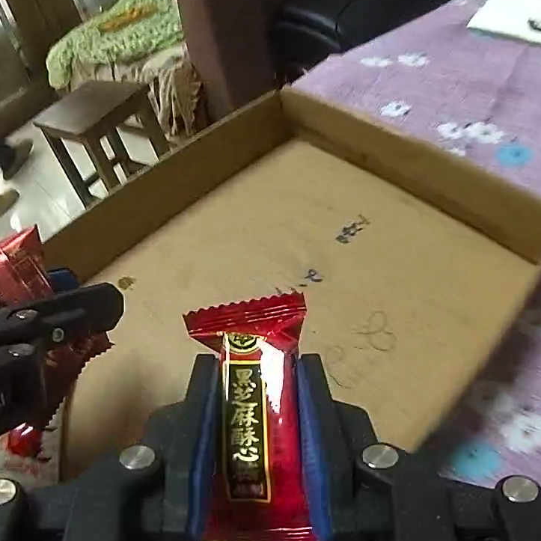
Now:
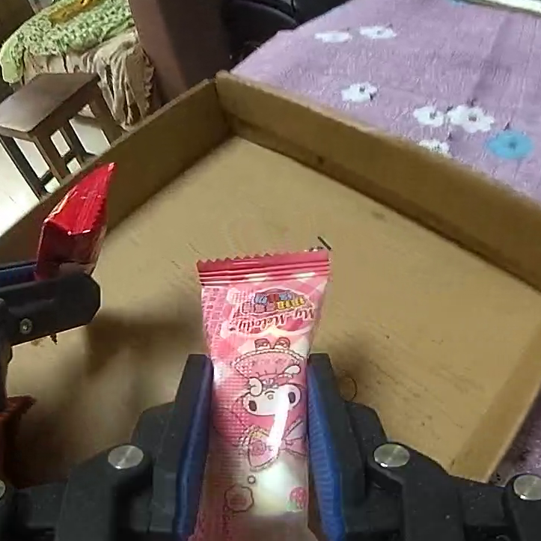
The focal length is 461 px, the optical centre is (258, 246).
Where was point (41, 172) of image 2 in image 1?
[86, 174]
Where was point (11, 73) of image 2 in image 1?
[58, 79]
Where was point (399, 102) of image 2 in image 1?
[427, 119]
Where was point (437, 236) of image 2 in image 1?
[451, 218]
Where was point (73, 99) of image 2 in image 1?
[124, 106]
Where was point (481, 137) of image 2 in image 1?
[492, 147]
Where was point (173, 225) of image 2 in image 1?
[244, 203]
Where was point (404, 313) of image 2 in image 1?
[423, 270]
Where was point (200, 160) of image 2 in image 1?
[265, 155]
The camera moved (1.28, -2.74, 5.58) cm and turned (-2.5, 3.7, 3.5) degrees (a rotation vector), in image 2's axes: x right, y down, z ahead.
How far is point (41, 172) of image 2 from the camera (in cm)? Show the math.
In image 1: (86, 174)
Lens distortion: too large to triangulate
Estimated depth ~ 153.7 cm
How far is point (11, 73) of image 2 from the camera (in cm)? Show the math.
In image 1: (58, 79)
Lens distortion: too large to triangulate
Estimated depth ~ 198.1 cm
